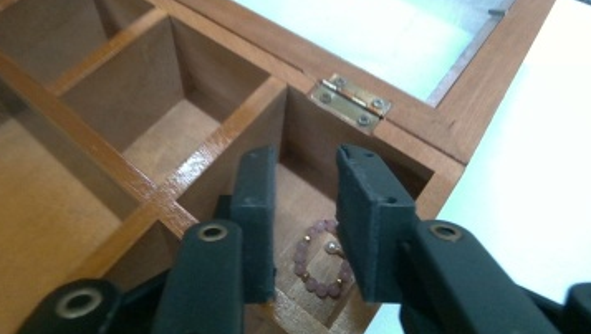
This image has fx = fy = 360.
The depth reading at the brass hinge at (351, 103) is 12.6 centimetres.
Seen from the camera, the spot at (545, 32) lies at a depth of 21.9 centimetres.
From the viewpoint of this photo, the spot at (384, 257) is 7.6 centimetres away.
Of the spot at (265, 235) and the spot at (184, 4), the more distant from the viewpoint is the spot at (184, 4).
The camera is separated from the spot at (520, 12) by 17.9 centimetres.
